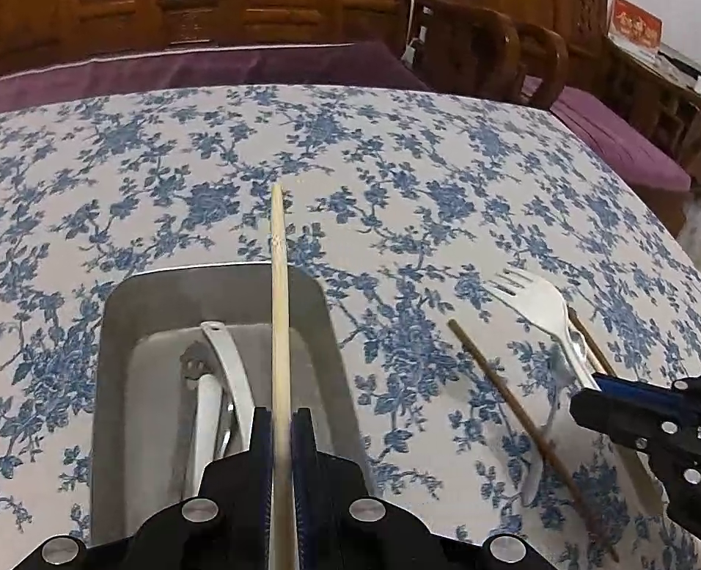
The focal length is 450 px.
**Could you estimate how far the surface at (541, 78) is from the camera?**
837 mm

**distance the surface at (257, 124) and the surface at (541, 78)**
677 mm

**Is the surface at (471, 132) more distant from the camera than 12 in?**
Yes

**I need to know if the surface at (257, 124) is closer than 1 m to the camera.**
Yes

